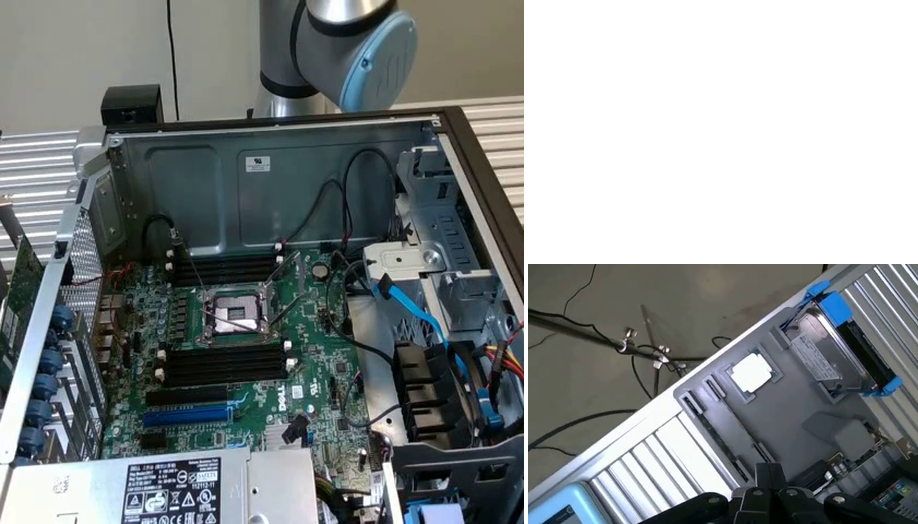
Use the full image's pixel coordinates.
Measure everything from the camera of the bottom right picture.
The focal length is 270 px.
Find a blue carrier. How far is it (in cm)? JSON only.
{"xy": [837, 307], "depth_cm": 23.0}
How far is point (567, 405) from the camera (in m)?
1.177
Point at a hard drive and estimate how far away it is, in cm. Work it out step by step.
Location: (822, 356)
Opposite edges: (797, 317), (854, 392)
Apparent size = sqrt((854 - 797)^2 + (392 - 317)^2) = 94 px
Physical size ≈ 9.8 cm
Depth = focal length * physical size / apparent size = 270 * 9.8 / 94 = 28.1 cm
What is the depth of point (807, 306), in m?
0.250
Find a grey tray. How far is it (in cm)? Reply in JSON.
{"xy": [801, 421], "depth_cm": 37.4}
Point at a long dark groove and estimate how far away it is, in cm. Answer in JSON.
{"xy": [716, 435], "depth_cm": 35.9}
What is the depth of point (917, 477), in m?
0.332
